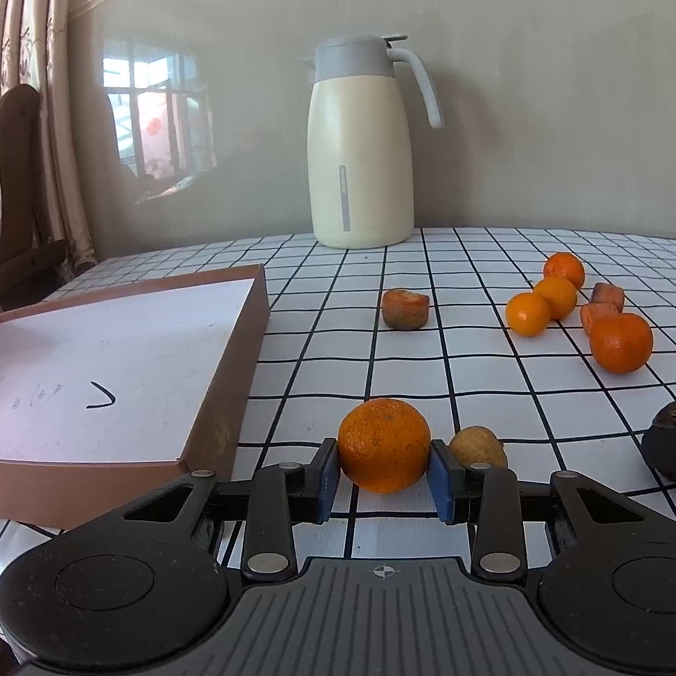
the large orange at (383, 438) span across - 3.3 centimeters
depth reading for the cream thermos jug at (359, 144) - 40.9 centimeters
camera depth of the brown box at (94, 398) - 22.1 centimeters
